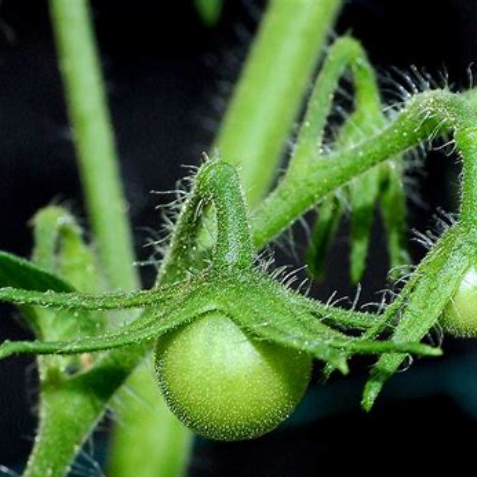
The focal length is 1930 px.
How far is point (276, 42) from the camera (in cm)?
18.6
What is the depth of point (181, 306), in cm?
12.6
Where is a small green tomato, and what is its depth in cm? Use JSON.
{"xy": [228, 379], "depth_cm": 12.4}
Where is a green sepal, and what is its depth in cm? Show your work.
Pixel: (419, 309)
Edge pixels: (363, 408), (455, 246)
Apparent size = √((455 - 363)² + (408 - 246)²) = 186 px
True size ≈ 1.2 cm
Depth = focal length × true size / apparent size = 1930 × 1.2 / 186 = 12.5 cm
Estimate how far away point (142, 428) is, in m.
0.180
